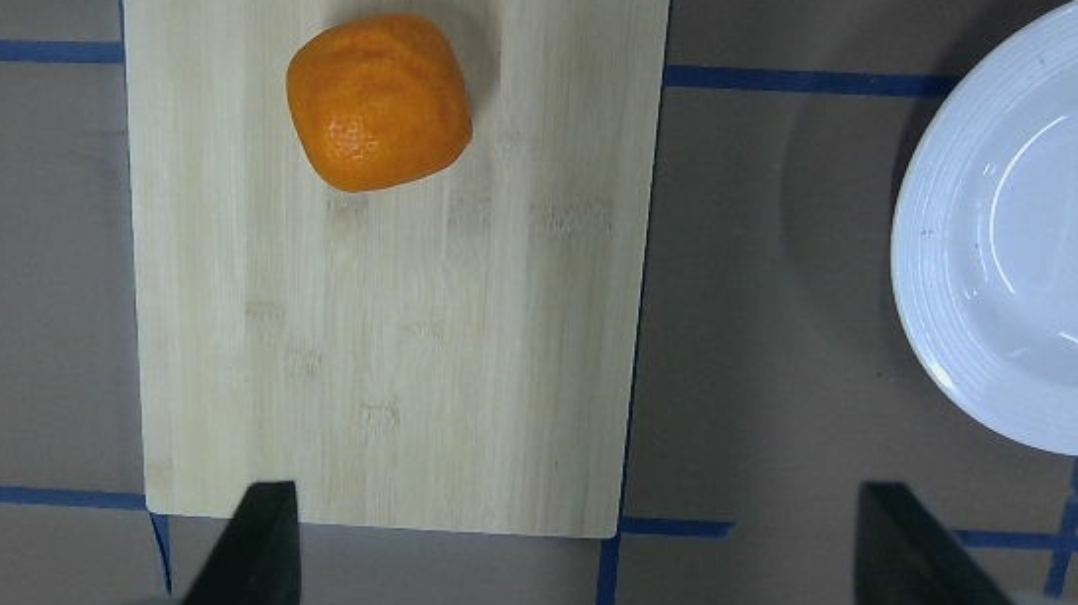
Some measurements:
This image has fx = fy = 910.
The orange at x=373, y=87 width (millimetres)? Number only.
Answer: 68
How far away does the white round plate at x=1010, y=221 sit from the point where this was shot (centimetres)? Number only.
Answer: 42.8
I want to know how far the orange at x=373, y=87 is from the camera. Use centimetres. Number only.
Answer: 34.9
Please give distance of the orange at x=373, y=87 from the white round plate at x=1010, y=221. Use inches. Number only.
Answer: 11.9
